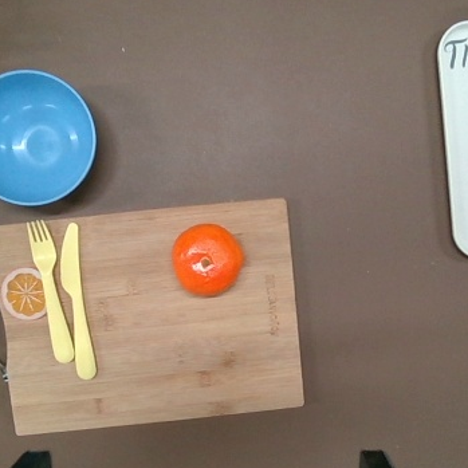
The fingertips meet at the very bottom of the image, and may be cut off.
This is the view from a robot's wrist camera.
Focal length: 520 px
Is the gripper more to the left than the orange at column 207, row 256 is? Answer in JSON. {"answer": false}
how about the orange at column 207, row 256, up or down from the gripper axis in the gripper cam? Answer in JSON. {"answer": "up"}
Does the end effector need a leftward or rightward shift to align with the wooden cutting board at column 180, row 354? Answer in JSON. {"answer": "left"}
